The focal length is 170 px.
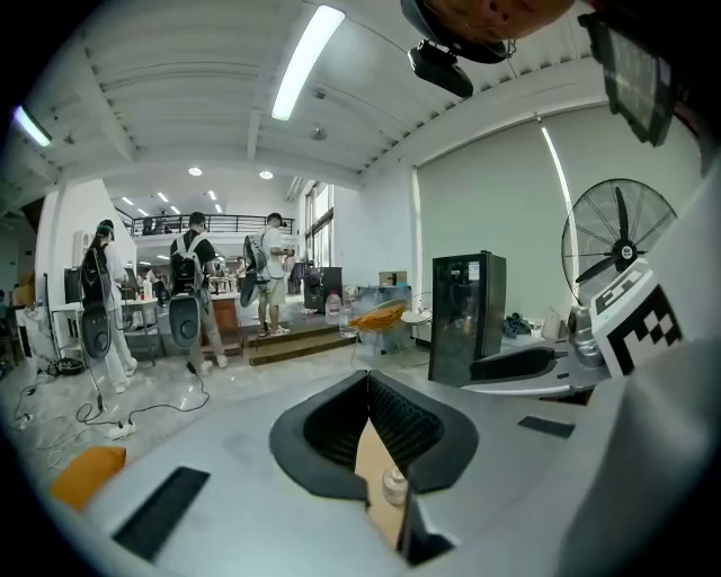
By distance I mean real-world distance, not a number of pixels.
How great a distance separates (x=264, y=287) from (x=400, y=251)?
181.6 cm

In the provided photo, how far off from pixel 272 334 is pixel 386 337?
1.45 m

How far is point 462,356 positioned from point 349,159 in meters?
3.00

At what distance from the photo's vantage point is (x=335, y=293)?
2.57 metres

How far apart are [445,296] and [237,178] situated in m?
6.51

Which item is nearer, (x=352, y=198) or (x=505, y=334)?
(x=505, y=334)

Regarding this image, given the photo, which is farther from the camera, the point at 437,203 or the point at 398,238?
the point at 398,238

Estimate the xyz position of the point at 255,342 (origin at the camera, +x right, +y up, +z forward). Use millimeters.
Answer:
(-1303, -655, 1797)

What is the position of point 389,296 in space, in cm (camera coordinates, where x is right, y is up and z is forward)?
(29.1, -10.3, 189.1)

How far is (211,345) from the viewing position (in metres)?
1.37

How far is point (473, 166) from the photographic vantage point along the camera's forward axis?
4.845 ft

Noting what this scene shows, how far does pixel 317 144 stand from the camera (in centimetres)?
192.9

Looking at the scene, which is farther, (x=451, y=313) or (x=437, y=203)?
(x=437, y=203)

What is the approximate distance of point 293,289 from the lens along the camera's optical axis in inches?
242.58

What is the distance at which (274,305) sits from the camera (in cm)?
193.2

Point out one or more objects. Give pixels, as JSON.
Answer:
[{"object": "small container", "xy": [392, 487]}]

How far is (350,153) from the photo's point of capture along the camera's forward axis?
7.214 feet

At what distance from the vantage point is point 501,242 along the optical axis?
1387 millimetres
